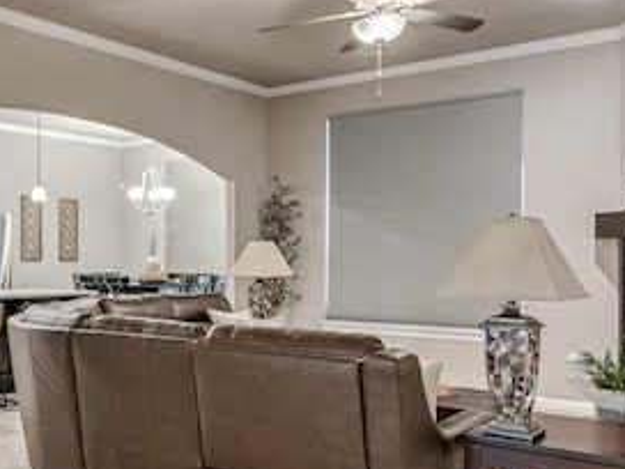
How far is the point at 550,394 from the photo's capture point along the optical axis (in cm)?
666

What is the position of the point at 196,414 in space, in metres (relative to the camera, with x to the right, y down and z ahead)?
(-0.45, 0.70, 3.12)

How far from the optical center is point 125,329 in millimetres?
3328

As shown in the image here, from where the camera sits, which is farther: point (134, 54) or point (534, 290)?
point (134, 54)

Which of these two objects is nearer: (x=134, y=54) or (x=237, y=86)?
(x=134, y=54)

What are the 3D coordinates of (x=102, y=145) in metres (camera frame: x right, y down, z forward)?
(-3.06, -1.28, 11.53)

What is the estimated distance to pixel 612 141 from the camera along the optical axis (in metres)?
6.46

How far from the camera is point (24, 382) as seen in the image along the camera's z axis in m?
3.88

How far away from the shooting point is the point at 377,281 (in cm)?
760

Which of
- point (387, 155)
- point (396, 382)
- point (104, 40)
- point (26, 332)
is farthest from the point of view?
point (387, 155)

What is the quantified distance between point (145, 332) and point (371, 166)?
4.65 m

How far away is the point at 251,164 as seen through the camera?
7.96 m

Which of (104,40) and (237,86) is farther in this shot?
(237,86)

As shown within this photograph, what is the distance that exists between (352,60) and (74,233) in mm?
5690

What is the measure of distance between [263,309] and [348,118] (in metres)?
1.96

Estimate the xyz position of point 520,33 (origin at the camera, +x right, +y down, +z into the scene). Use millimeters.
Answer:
(1543, -1521, 6481)

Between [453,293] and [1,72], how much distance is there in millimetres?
3945

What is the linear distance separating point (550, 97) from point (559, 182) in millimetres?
673

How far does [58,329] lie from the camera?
3.58m

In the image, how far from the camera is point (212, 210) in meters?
11.3

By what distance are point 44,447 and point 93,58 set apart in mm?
3412

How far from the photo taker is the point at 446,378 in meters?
7.28

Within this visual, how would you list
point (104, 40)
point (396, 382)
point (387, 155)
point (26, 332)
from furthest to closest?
point (387, 155) > point (104, 40) > point (26, 332) > point (396, 382)
